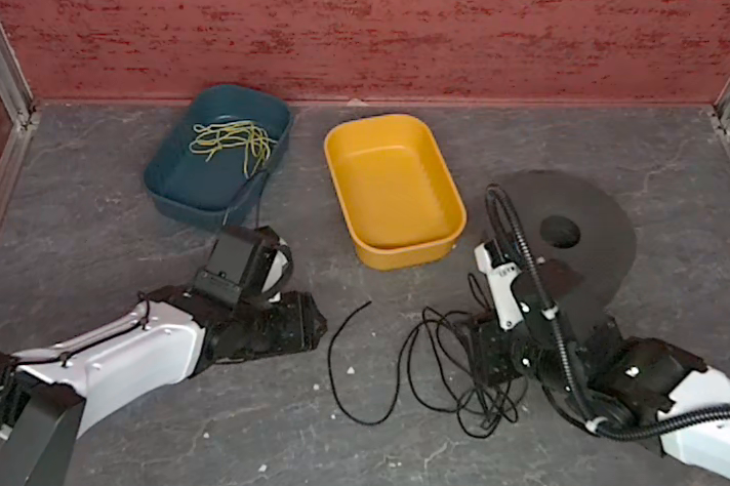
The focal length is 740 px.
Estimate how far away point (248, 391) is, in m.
0.931
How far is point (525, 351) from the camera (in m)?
0.714
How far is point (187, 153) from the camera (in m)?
1.153
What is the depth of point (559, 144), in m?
1.192
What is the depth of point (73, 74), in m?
1.237
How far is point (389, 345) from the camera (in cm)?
96.9
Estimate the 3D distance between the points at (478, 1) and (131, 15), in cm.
52.3
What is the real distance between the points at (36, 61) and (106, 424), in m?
0.615
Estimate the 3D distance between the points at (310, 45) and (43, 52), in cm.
43.0
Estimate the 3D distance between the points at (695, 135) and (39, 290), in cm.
103.5
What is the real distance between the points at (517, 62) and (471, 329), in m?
0.582
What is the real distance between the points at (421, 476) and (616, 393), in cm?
34.7
